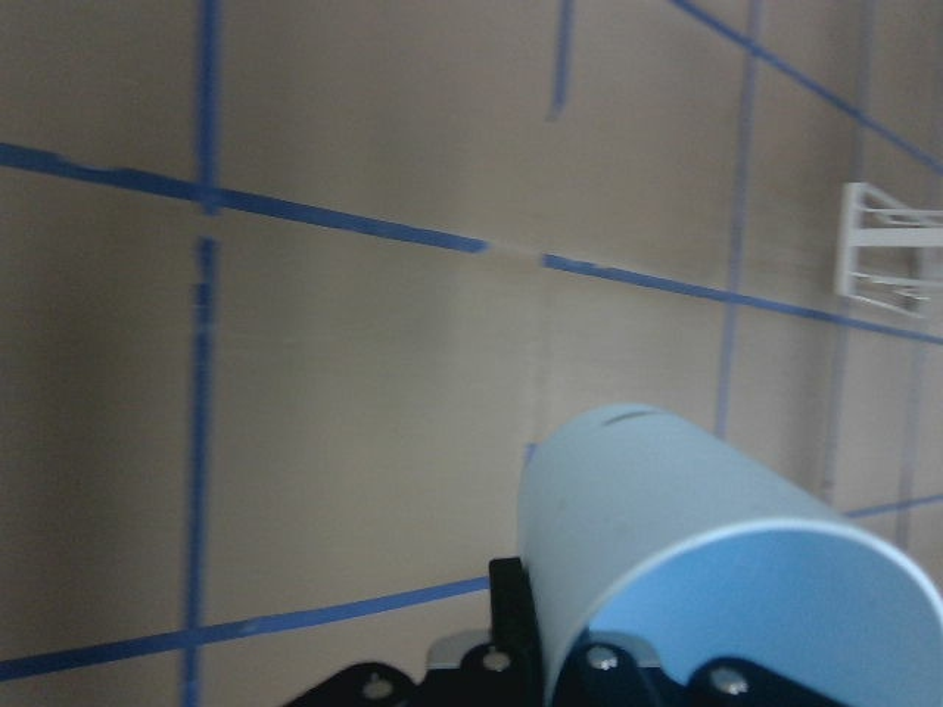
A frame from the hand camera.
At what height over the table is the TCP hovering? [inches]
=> 11.2 in.
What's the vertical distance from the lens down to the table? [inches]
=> 14.8 in.
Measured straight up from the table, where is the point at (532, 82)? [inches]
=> 1.0 in.
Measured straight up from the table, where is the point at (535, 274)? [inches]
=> 1.3 in.
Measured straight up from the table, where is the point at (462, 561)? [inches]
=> 0.8 in.
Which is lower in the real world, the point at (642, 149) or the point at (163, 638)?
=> The point at (163, 638).
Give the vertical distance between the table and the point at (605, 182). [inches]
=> 1.9 in.
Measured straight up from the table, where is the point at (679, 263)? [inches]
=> 3.0 in.
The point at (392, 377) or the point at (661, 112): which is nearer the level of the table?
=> The point at (392, 377).
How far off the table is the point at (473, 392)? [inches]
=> 0.7 in.
